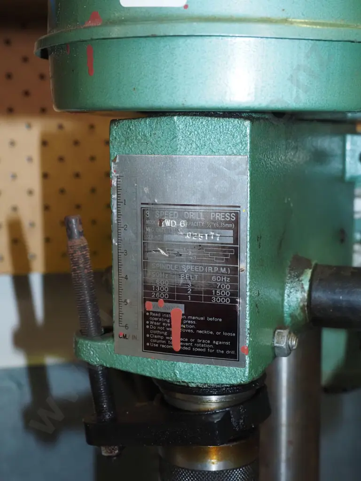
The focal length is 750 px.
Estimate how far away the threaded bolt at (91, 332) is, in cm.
31.0
